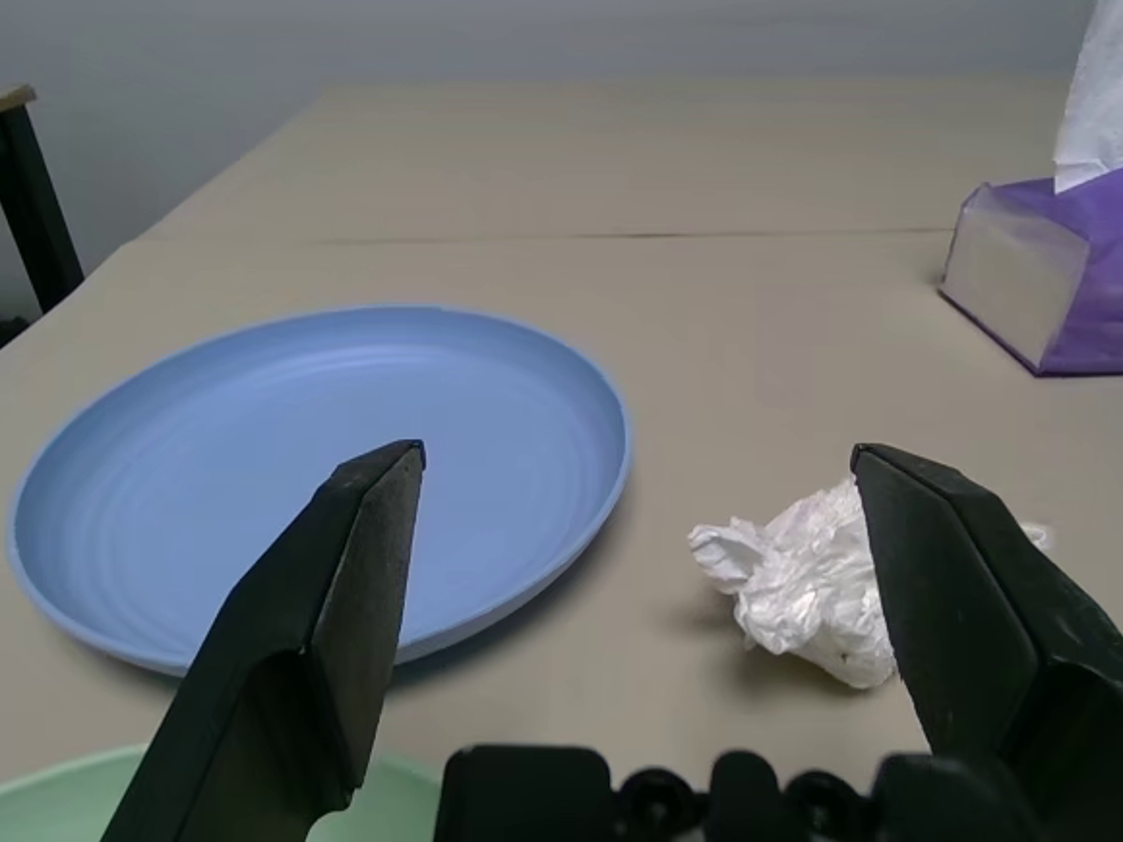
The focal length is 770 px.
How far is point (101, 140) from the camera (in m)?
1.373
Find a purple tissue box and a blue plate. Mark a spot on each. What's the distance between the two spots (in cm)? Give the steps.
Purple tissue box: at (1071, 275), depth ≈ 31.0 cm
Blue plate: at (171, 482), depth ≈ 26.1 cm
Difference in the image plane ≈ 35.2 cm
Depth difference = 31.0 − 26.1 = 4.9 cm
Straight-line distance = √(difference in the image plane² + depth difference²) = √(35.2² + 4.9²) = 35.5 cm
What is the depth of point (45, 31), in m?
1.271
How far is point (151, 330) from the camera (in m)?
0.380
